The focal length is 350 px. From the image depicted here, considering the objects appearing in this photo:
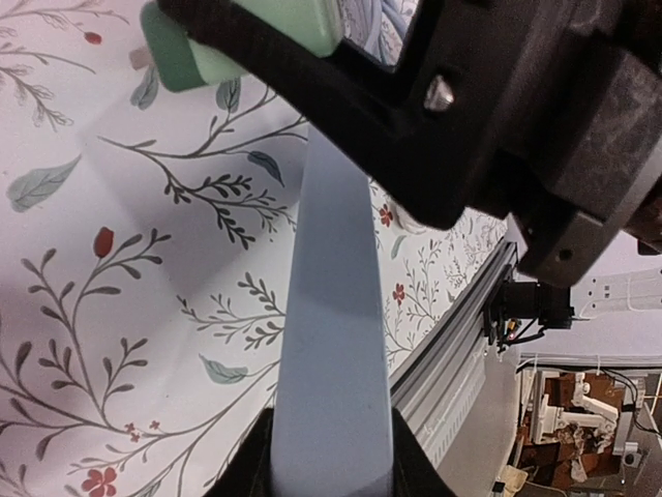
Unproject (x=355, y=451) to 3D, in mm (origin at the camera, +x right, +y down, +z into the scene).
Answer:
(6, 44, 66)

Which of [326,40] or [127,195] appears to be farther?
[127,195]

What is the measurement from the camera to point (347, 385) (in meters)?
0.08

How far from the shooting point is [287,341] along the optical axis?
8.8 cm

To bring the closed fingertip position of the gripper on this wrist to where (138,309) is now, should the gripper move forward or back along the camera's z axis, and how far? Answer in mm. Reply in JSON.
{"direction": "forward", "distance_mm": 30}

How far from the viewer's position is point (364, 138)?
0.205 feet

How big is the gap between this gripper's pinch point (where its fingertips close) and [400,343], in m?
0.19

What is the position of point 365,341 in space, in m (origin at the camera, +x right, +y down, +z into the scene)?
(0.010, 0.025, 0.087)

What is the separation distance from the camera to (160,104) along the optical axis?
0.13 meters

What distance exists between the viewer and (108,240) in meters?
0.11

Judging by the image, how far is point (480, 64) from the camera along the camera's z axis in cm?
4.6

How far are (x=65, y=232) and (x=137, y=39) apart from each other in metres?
0.09

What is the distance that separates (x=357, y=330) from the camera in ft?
0.29

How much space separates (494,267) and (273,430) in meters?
0.54

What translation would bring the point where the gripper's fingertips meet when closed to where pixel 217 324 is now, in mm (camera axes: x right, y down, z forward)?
(-49, -17, 57)

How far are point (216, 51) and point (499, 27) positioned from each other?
58mm

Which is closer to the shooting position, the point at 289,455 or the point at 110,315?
the point at 289,455

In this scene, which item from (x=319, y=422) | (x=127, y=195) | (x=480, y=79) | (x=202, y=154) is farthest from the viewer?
(x=202, y=154)

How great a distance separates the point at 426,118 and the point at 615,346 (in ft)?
2.79

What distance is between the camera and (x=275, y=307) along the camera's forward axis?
0.581 feet

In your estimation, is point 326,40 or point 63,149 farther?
point 63,149

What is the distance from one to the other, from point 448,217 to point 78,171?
0.12 meters

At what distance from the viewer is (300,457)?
0.214ft

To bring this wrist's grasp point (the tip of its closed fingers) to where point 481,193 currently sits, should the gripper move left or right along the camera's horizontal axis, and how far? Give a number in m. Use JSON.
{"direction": "right", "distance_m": 0.034}

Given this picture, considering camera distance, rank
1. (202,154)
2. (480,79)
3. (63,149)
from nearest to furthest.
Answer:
(480,79) → (63,149) → (202,154)

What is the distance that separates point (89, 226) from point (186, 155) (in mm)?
53

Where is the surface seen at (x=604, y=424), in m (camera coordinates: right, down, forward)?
(1.036, 0.674, 0.919)
